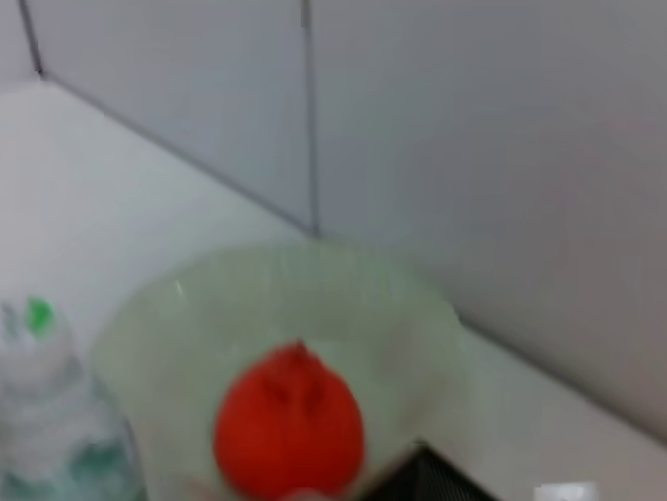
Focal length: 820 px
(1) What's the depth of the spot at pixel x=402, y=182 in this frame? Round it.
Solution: ~56 cm.
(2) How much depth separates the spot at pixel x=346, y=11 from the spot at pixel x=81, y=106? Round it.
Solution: ~31 cm.
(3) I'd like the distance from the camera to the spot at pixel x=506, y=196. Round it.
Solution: ~50 cm.
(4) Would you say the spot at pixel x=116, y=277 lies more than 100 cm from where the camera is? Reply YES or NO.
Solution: NO.
